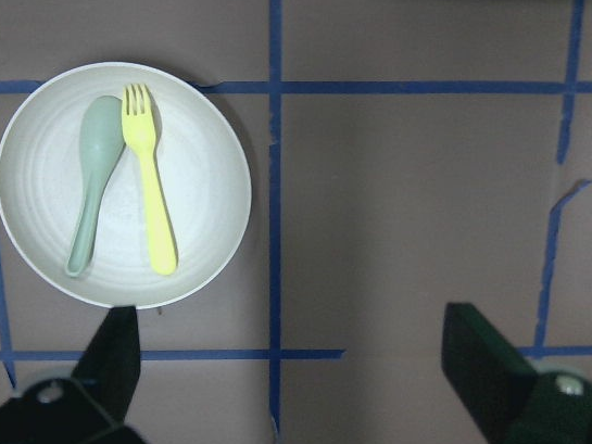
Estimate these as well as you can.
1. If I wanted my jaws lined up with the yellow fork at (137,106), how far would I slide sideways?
Roughly 10.7 cm to the left.
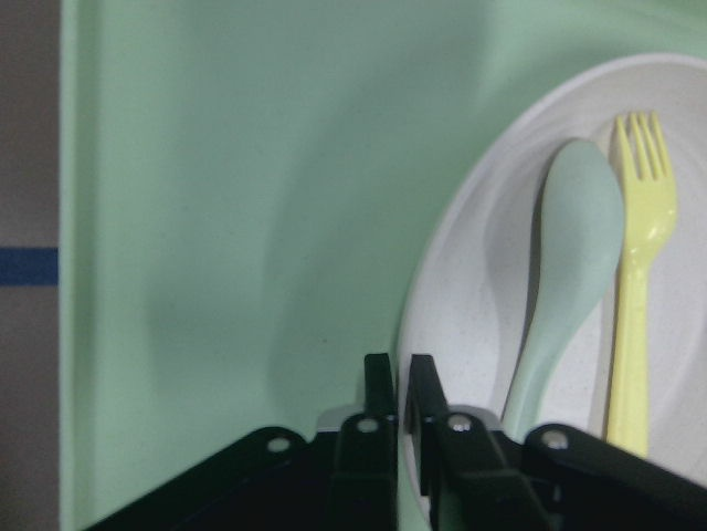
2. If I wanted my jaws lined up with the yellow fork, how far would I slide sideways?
Roughly 9.0 cm to the right.
